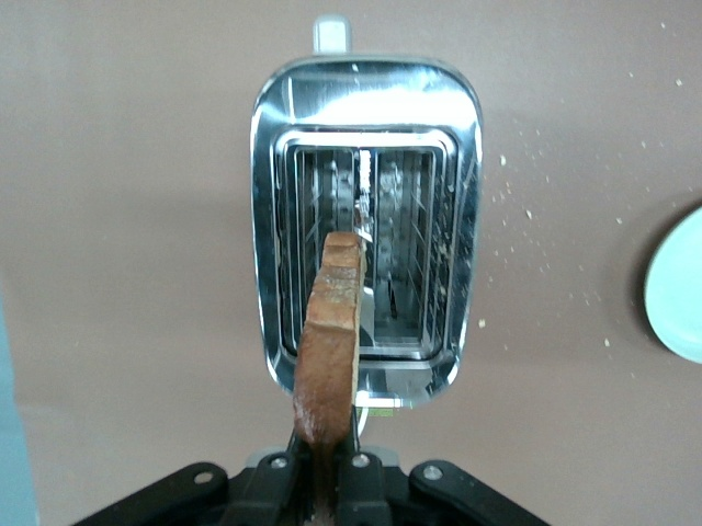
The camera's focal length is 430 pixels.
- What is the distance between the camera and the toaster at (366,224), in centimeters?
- about 28.0 centimeters
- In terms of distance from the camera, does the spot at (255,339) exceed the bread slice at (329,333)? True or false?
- true
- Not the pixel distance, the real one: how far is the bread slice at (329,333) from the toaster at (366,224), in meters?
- about 0.156 meters
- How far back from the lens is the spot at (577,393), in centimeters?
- about 52.0 centimeters
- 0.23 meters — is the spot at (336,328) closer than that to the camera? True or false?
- true
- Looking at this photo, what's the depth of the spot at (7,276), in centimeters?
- about 49.4 centimeters
